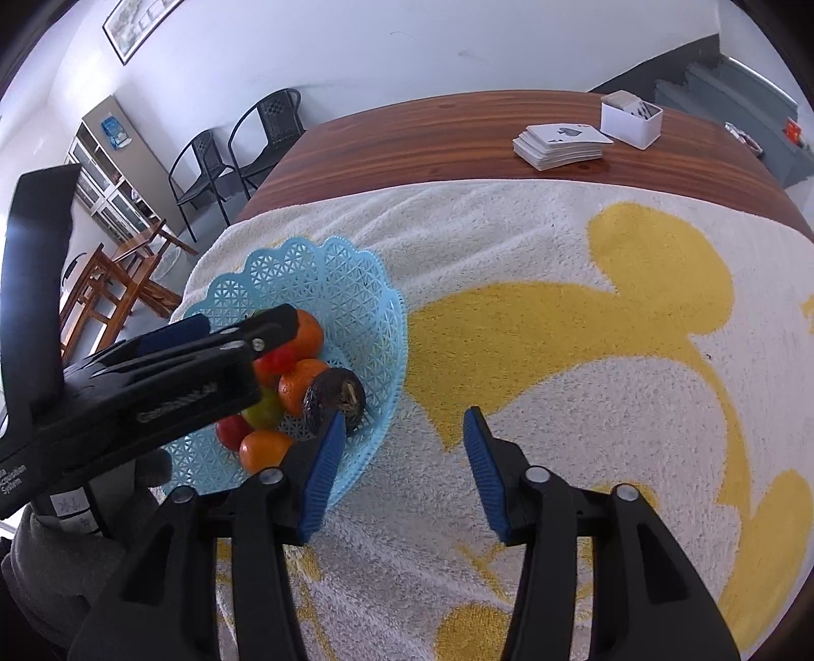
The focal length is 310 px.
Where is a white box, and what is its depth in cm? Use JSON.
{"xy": [631, 122], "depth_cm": 25.2}
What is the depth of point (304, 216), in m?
0.337
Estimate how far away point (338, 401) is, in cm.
16.1
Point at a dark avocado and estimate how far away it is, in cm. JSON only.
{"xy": [333, 399], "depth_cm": 16.1}
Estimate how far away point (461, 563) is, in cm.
13.3
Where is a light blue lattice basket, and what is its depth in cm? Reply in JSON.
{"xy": [356, 305], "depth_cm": 21.6}
